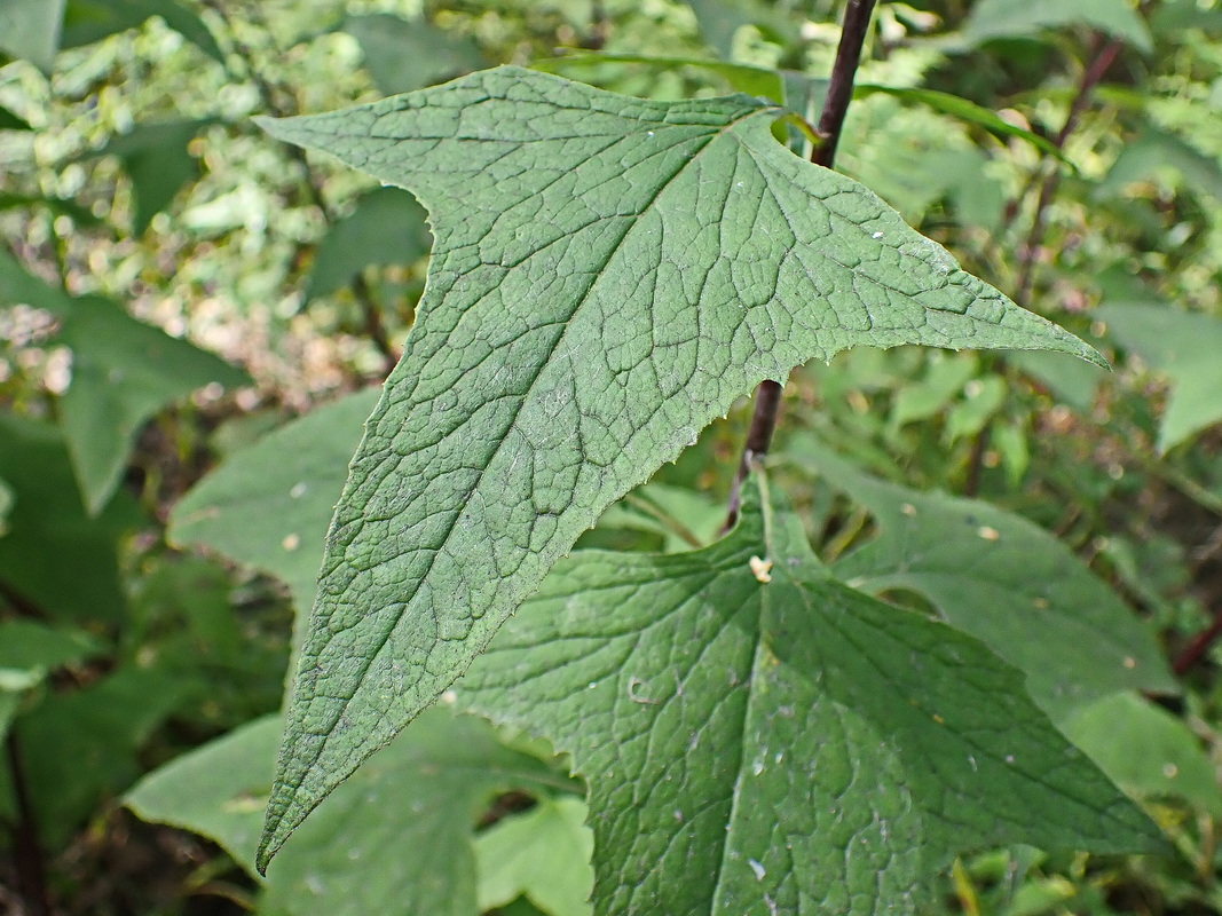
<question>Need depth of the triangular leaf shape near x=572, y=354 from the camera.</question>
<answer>194 millimeters</answer>
